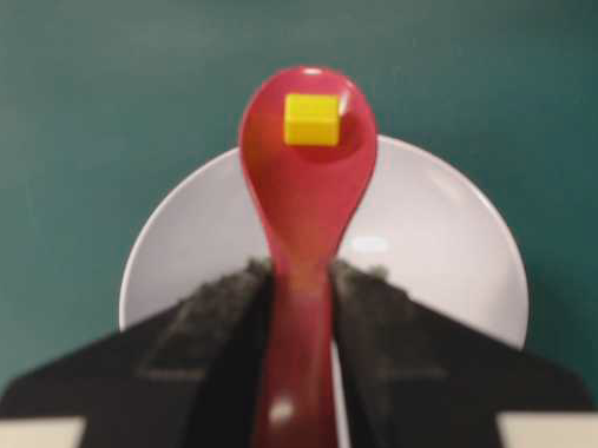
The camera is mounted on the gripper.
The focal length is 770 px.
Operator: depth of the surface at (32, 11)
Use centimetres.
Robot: The surface at (32, 11) sits 50.0 centimetres from the camera.
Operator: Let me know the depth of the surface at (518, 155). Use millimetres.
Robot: The camera is separated from the surface at (518, 155) by 408 millimetres.
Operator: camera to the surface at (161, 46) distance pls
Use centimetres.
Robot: The surface at (161, 46) has a depth from the camera of 47.3 centimetres.
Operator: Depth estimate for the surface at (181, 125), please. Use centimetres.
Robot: Measured from the camera, the surface at (181, 125) is 43.4 centimetres away.
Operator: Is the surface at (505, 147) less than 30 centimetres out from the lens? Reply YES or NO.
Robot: NO
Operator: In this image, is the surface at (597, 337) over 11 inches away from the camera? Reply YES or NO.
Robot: YES
